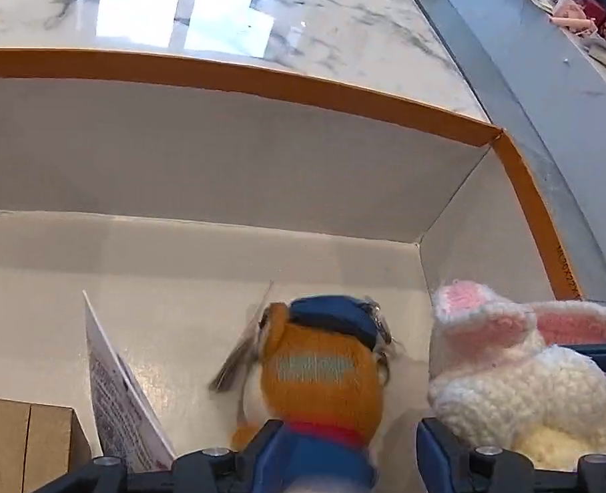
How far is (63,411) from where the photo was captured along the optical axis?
0.533 ft

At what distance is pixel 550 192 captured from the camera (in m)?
1.23

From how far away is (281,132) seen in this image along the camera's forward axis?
0.821ft

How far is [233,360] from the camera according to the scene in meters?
0.25

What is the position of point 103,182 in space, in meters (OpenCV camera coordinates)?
(-0.111, -0.038, 0.262)

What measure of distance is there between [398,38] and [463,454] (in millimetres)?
559

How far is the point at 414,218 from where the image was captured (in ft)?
1.05

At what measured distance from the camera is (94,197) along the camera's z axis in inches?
10.64

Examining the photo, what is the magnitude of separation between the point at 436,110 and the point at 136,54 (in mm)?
149

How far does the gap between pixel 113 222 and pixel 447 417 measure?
0.22 metres

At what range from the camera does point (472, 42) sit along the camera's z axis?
171.8 cm

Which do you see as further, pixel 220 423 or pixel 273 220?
pixel 273 220

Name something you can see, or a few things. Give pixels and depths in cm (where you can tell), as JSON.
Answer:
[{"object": "bunny", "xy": [528, 387], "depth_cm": 14.7}, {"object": "box", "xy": [235, 180], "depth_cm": 27.6}, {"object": "brown carton", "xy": [15, 461], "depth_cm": 14.5}, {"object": "marble table", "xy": [248, 13], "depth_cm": 49.3}, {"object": "leaflet", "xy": [118, 394]}]

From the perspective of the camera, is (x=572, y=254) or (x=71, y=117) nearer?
(x=71, y=117)

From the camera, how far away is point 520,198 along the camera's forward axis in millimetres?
253

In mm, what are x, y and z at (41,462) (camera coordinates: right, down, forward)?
(-96, 72, 148)

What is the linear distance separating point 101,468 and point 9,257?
0.696 feet

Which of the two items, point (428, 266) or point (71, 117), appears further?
point (428, 266)
